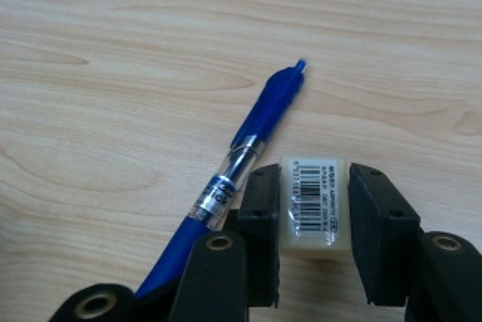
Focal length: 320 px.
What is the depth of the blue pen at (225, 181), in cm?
13.0
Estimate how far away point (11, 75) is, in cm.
18.1
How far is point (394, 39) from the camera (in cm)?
17.5
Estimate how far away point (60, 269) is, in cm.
12.7
